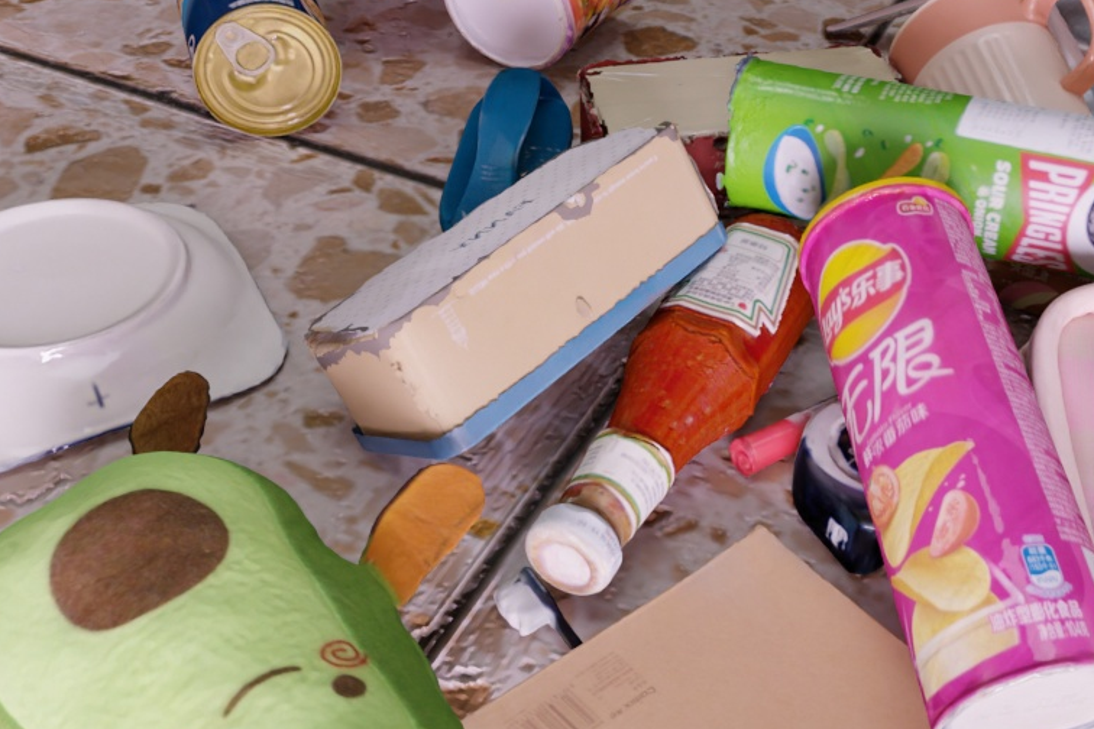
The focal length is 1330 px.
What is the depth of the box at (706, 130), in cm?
68.1
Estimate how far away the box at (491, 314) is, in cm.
54.2
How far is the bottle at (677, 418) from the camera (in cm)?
53.8
